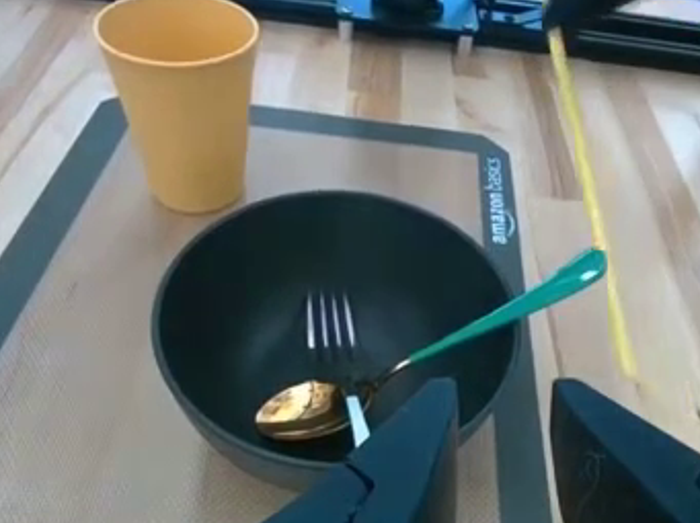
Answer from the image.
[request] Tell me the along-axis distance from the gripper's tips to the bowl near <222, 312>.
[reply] The axial distance from the jaws to the bowl near <222, 312> is 0.195 m.
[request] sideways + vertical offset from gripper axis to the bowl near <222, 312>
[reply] In the end effector's frame, pointing the fingers straight at the bowl near <222, 312> calls for a shift of 0.117 m to the left and 0.058 m down.
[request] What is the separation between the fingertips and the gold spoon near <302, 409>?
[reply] The distance separating the gold spoon near <302, 409> from the fingertips is 0.210 m.
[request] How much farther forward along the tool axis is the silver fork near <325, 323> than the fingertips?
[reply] Ignoring sideways offset, the silver fork near <325, 323> is ahead of the fingertips along the gripper's pointing direction by 0.221 m.
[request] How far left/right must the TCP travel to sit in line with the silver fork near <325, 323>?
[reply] The lateral move that lines the hand up with the silver fork near <325, 323> is 0.074 m to the left.
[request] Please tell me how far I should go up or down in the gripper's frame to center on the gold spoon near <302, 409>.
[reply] The up/down offset of the gold spoon near <302, 409> from the tool axis, in the gripper's frame, is 0.096 m down.
